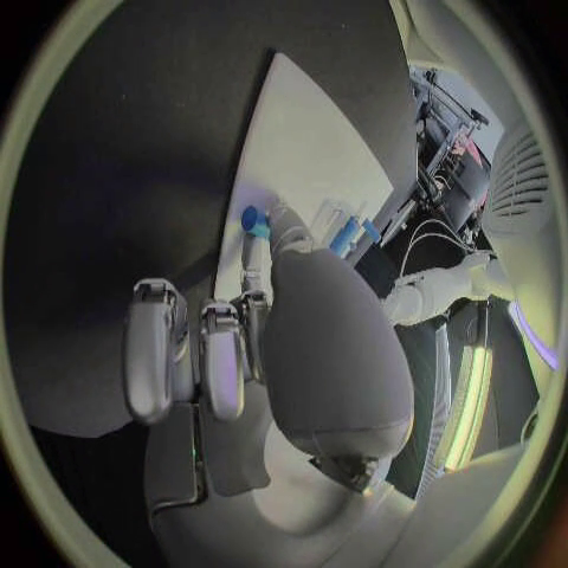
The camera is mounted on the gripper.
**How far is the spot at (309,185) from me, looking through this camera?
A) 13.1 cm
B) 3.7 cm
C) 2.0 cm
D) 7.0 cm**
A

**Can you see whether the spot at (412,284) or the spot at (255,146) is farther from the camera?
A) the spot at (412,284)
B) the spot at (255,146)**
A

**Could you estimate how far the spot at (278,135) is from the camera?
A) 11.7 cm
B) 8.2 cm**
B

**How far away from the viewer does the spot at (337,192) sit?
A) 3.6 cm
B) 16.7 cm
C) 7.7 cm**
B

